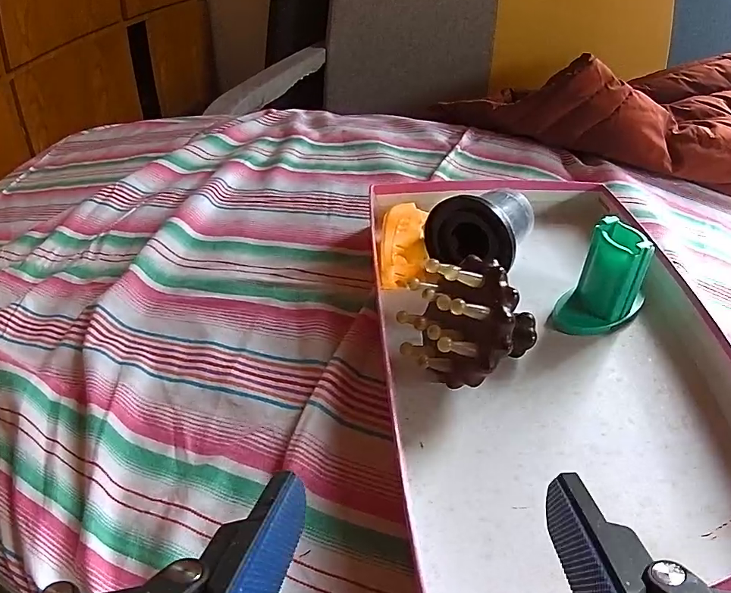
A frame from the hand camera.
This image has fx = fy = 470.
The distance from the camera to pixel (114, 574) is 0.161 m.
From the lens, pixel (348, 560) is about 0.165 m away.
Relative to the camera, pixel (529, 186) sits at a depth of 0.335 m.
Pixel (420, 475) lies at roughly 0.192 m from the camera.
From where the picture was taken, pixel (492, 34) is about 0.854 m away.
